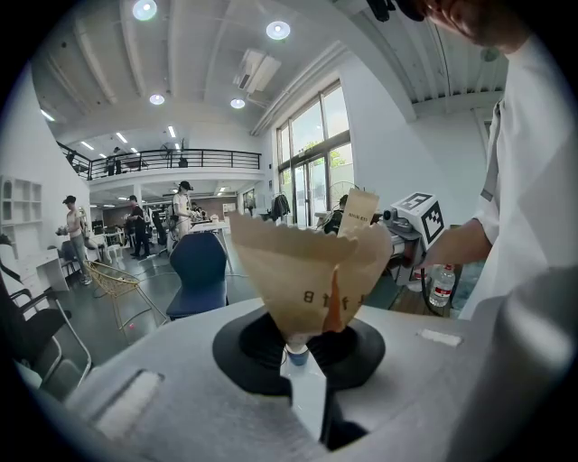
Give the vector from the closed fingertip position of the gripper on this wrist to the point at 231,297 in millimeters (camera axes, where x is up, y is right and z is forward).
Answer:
(-782, -702, 1318)

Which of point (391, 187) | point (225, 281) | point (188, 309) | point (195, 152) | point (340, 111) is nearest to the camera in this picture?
point (188, 309)

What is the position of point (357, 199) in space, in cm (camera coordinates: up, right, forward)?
(5.7, 14.1, 26.8)

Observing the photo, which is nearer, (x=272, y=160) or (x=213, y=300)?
(x=213, y=300)

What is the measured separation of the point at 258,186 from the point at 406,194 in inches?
228.00

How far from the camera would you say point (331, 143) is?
310.3 centimetres

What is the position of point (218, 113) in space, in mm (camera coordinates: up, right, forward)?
(4758, -3019, 4279)

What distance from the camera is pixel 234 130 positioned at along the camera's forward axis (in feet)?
16.279

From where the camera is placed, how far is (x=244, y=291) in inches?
60.69

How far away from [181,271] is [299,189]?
427.9 centimetres

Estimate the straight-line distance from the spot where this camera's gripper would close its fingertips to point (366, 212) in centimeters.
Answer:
22.4

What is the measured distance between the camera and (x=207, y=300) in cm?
74.2

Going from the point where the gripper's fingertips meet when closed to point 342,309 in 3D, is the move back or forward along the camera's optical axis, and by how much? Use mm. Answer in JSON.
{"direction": "back", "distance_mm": 43}

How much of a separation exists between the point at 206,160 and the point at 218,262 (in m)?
5.514

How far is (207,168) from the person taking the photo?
15.171 ft

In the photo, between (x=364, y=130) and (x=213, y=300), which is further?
(x=364, y=130)

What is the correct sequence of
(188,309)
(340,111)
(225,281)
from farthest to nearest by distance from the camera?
(340,111) > (225,281) > (188,309)

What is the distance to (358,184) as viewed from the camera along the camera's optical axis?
8.173ft

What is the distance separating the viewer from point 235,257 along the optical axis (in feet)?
8.950

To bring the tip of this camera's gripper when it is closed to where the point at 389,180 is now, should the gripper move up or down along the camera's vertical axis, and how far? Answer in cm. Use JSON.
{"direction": "up", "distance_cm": 84.9}

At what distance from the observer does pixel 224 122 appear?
15.001 feet

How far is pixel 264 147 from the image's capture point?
554.2 centimetres

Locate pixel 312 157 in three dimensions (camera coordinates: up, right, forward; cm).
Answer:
(209.3, 67.5, 379.9)

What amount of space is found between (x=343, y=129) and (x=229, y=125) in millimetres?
4841

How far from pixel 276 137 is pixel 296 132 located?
1130 mm

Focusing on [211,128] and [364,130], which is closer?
[364,130]

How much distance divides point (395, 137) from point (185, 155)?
6.744 m
